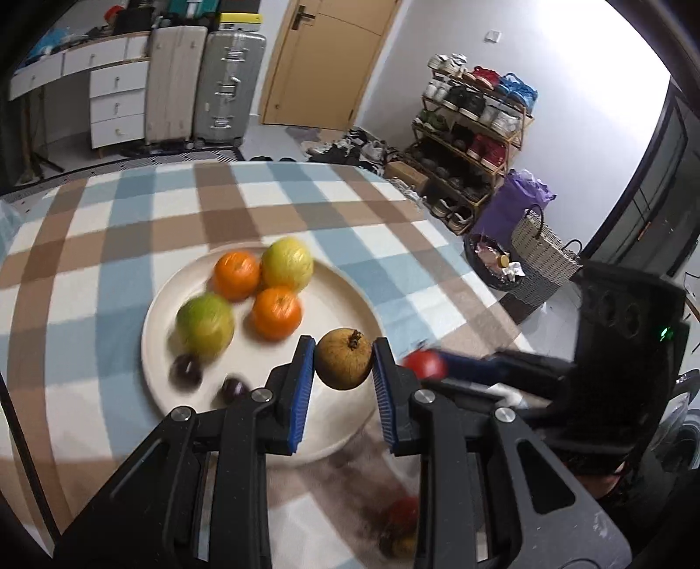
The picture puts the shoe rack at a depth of 52.2 inches.
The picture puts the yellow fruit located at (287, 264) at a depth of 8.8 inches.
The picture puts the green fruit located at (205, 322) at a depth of 6.2 inches.
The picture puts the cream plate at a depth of 10.3 inches.
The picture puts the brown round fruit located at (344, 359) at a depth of 4.3 inches.
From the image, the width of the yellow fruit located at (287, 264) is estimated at 1.9 inches.
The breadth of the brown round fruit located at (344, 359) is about 1.0 inches.
